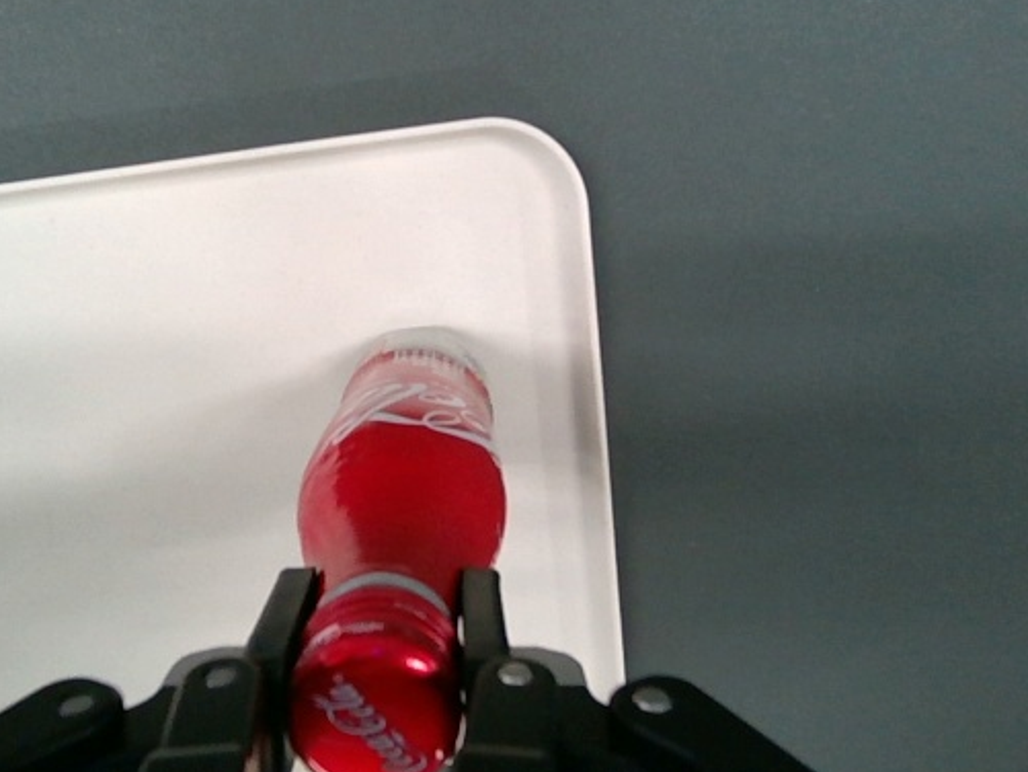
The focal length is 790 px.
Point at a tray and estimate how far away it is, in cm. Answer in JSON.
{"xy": [52, 397], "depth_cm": 30.8}
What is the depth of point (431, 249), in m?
0.296
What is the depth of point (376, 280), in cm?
29.9
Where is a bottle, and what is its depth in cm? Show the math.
Position in the image: (403, 489)
Endpoints: (304, 557), (489, 564)
Apparent span = sqrt((489 - 304)^2 + (564 - 557)^2) = 185 px
Actual span: about 3.8 cm
Distance from the camera = focal length * actual span / apparent span = 790 * 3.8 / 185 = 16.2 cm
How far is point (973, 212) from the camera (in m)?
0.296
